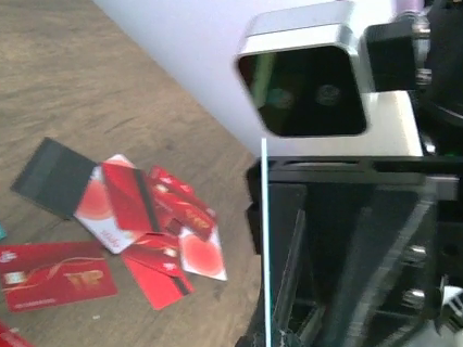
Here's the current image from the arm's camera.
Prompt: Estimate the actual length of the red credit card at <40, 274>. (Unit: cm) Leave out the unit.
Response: 8.3

